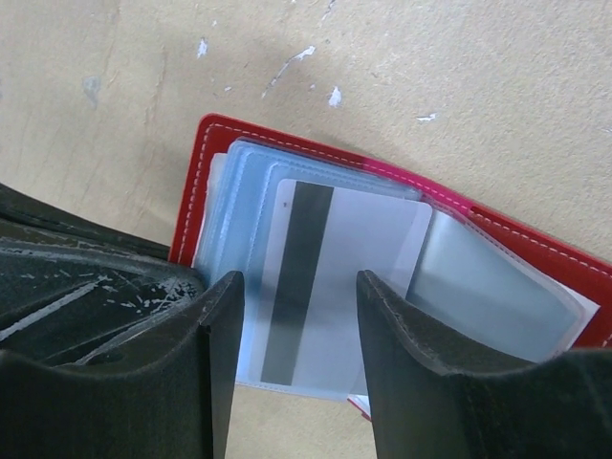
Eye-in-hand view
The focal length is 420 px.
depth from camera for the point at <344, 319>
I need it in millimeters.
Roughly 149 millimeters.
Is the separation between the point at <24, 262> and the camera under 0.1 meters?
No.
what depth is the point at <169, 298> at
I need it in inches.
Roughly 5.7 inches.
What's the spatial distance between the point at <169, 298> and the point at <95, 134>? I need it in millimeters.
Roughly 143 millimeters.
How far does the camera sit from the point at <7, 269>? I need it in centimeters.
Roughly 12.2 centimeters.
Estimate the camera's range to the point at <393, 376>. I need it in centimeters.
Roughly 8.7 centimeters.
